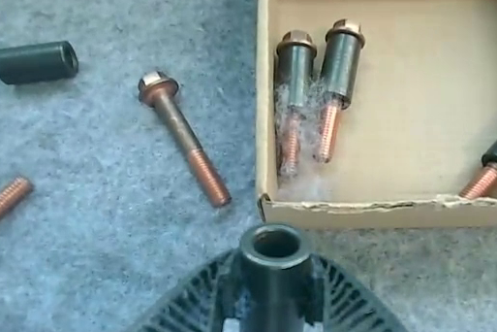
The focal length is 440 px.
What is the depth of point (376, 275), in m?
0.200
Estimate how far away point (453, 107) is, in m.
0.229
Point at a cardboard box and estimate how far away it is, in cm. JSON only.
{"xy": [392, 205], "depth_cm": 16.0}
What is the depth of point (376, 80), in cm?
23.3
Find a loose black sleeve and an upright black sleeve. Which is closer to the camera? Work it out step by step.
Loose black sleeve: pixel (37, 62), depth ≈ 21.8 cm
Upright black sleeve: pixel (274, 292), depth ≈ 11.2 cm
Compare the depths: 11.2 < 21.8
Answer: upright black sleeve
